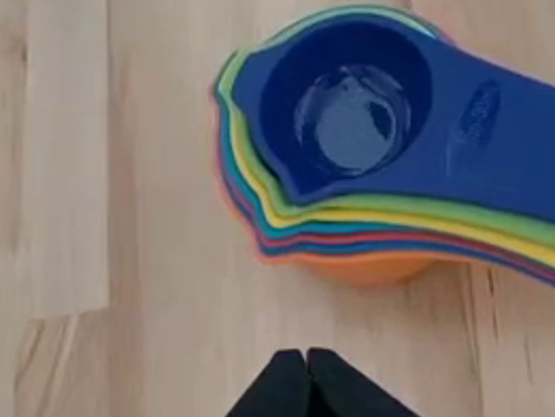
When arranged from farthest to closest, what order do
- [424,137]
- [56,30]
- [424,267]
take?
[56,30], [424,267], [424,137]

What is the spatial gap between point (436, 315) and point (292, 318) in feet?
0.172

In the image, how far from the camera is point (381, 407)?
8.2 cm

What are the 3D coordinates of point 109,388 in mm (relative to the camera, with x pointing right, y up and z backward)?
(-68, -72, -270)

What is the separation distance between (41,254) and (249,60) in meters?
0.147

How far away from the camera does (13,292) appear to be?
30.0 cm

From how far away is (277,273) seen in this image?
0.264m

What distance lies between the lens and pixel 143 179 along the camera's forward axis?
0.978 feet

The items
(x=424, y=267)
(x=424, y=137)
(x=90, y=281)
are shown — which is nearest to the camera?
(x=424, y=137)

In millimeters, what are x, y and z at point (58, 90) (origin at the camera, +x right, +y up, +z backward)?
(-105, 56, -330)

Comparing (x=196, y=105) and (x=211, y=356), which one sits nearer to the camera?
(x=211, y=356)

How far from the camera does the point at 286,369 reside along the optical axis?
0.095 meters

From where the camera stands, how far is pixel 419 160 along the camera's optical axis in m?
0.184

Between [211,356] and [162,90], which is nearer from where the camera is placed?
[211,356]

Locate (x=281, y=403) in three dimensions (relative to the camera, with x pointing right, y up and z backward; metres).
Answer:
(0.000, -0.023, -0.082)

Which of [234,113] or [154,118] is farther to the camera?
[154,118]

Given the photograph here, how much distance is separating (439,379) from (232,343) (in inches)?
3.03

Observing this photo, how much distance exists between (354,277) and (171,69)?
131mm

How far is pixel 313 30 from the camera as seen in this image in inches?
8.22

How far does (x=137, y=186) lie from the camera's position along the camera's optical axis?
0.298 metres

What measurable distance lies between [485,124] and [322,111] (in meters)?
0.050

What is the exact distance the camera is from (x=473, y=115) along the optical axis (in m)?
0.184

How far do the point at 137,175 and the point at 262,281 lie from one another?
0.078m
